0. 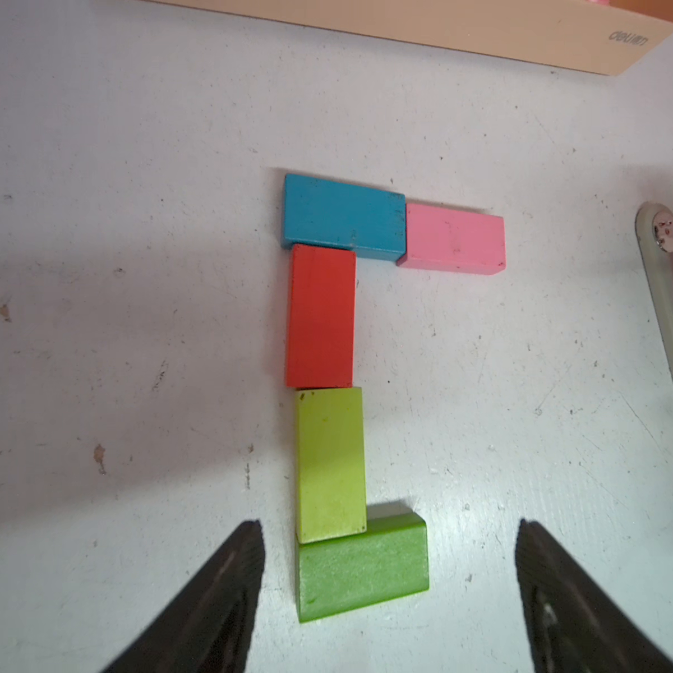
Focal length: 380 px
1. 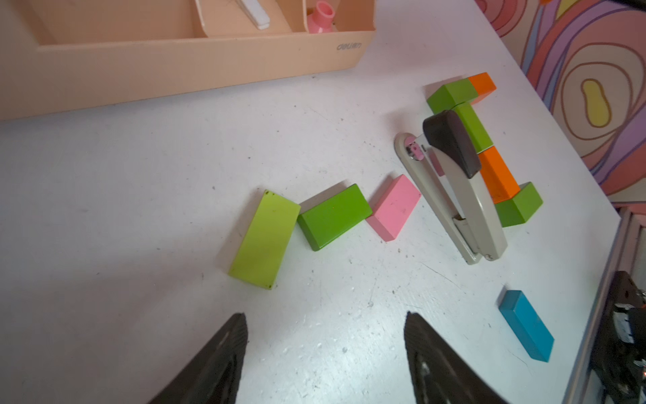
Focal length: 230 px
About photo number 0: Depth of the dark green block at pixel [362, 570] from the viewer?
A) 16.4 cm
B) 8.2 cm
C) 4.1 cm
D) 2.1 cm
A)

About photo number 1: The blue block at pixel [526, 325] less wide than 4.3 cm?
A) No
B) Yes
B)

